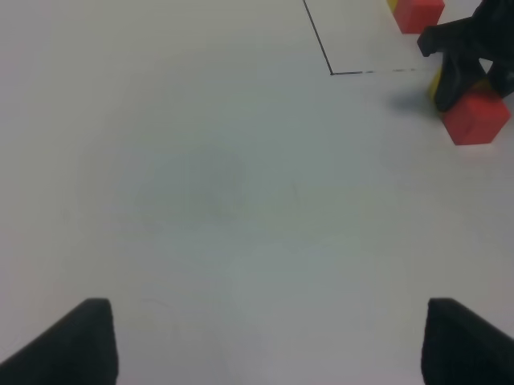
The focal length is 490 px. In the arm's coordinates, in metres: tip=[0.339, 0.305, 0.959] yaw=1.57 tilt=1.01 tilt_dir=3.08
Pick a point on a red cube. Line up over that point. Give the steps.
Red cube: pixel (475, 117)
Spot straight below the gripper: below the picture
Offset right in the picture: about 0.218 m
Offset up in the picture: about 0.273 m
Picture right, in the arm's axes = (cos(yaw), sin(yaw)) = (cos(1.57), sin(1.57)) = (0.001, 1.000)
Picture up, in the arm's axes = (-sin(yaw), cos(yaw)) = (-1.000, 0.001)
Move = offset right * picture right + offset up * picture up = 0.218 * (0.001, 1.000) + 0.273 * (-1.000, 0.001) = (-0.273, 0.218) m
New position = tip + move = (0.339, 0.305) + (-0.273, 0.218) = (0.066, 0.523) m
Length of the move = sqrt((-0.273)^2 + 0.218^2) = 0.349 m
Lined up already (within 0.02 m)? 0.349 >= 0.02, so no
